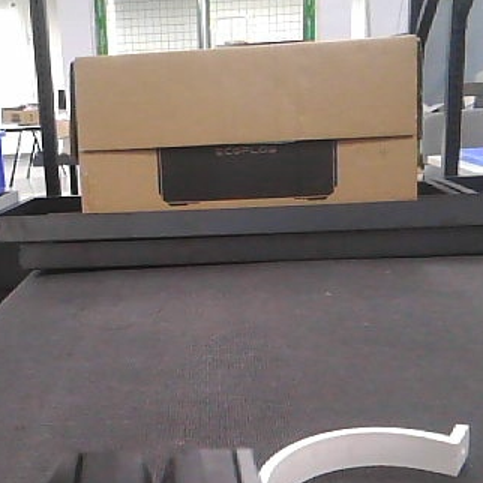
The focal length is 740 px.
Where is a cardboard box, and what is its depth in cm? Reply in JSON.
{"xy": [278, 125], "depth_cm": 99.1}
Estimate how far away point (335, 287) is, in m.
0.877
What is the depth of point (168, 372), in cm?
65.3
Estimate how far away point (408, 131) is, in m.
0.980
